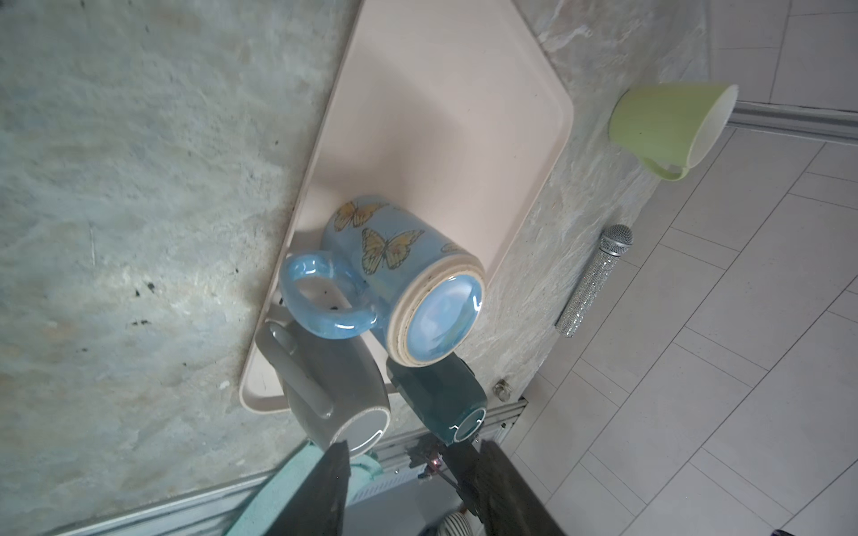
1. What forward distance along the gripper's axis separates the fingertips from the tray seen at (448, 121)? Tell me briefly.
Estimated 9.1 inches.
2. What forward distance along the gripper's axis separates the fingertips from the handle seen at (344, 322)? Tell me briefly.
Estimated 3.6 inches.
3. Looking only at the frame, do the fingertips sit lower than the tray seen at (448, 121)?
Yes.
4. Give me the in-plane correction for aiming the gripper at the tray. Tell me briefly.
Go 1.1 inches right and 3.4 inches up.
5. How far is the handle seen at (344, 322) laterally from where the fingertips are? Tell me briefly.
1.8 inches left, roughly.
